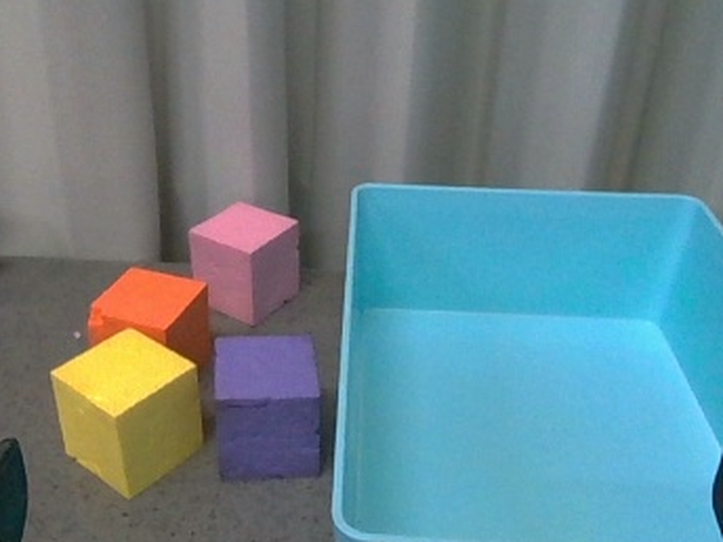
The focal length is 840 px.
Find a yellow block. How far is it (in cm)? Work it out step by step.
Location: (127, 395)
Edges: (95, 348), (166, 472)
Apparent size = √((166 − 95)² + (472 − 348)²) = 143 px
Actual size ≈ 8.3 cm
Distance from the camera = focal length × actual size / apparent size = 840 × 8.3 / 143 = 48.8 cm
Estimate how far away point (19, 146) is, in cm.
67.9
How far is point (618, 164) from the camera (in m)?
0.675
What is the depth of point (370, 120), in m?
0.670
